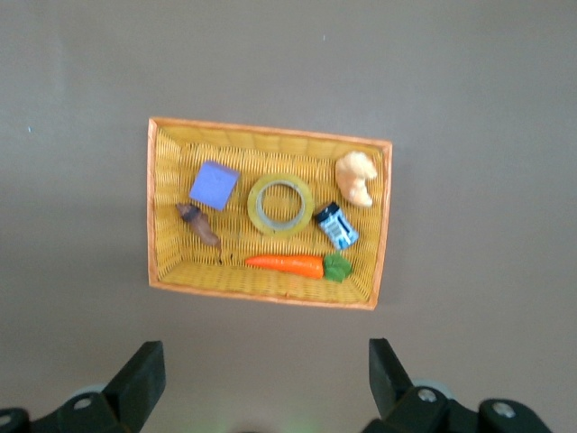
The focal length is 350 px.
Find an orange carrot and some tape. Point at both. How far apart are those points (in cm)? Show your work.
Orange carrot: pixel (301, 265), depth ≈ 62.3 cm
Tape: pixel (281, 229), depth ≈ 60.3 cm
Offset in the image plane ≈ 7.4 cm
Depth offset = 62.3 - 60.3 = 2.0 cm
Distance = sqrt(offset in the image plane^2 + depth offset^2) = sqrt(7.4^2 + 2.0^2) = 7.7 cm
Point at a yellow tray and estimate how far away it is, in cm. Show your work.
Pixel: (183, 265)
Edges: (147, 203), (387, 225)
Span in pixels = sqrt((387 - 147)^2 + (225 - 203)^2) = 241 px
Physical span ≈ 39.7 cm
Distance from the camera = focal length * physical span / span in pixels = 350 * 39.7 / 241 = 57.7 cm
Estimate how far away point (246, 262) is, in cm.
63.8
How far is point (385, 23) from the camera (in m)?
0.584
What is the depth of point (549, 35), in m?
0.584
